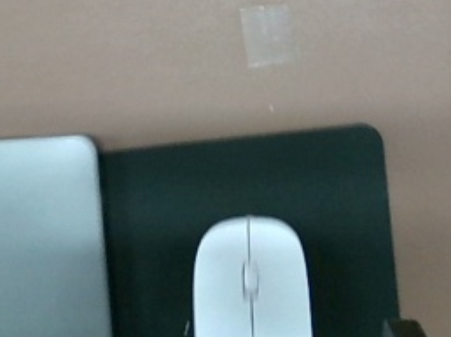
Depth to the small tape square near (266, 35), please. -> 34.5 cm.
Looking at the picture, what's the actual width of the small tape square near (266, 35)? -> 2.5 cm.
